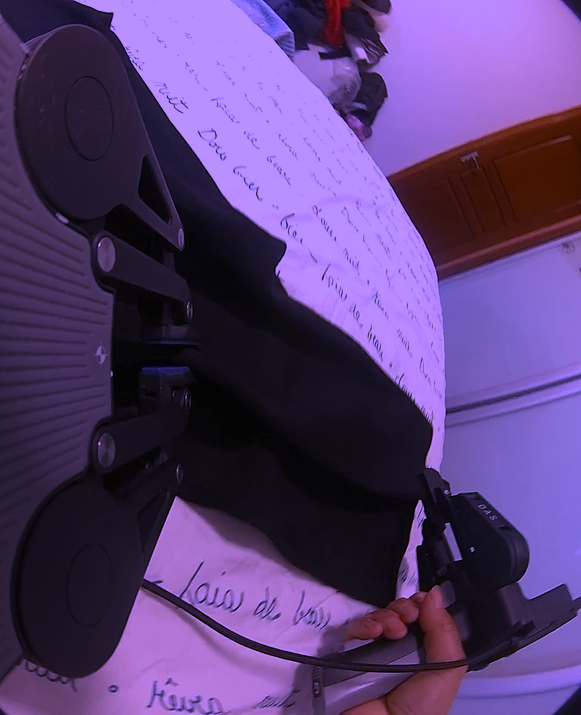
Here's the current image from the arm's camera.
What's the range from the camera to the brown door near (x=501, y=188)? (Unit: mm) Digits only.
1827
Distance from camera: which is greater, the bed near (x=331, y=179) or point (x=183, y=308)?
bed near (x=331, y=179)
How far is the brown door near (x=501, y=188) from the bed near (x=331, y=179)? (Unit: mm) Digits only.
2341
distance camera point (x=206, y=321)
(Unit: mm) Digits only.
167
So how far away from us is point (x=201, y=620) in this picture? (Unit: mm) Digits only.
116
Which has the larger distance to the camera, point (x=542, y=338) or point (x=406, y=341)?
point (x=542, y=338)
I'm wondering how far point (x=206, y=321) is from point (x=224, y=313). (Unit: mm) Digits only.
13
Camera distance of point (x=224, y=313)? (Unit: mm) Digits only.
176
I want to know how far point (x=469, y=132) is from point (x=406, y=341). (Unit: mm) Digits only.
2333
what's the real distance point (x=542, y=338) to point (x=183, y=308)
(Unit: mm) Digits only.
1085
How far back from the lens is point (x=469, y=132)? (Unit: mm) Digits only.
1688
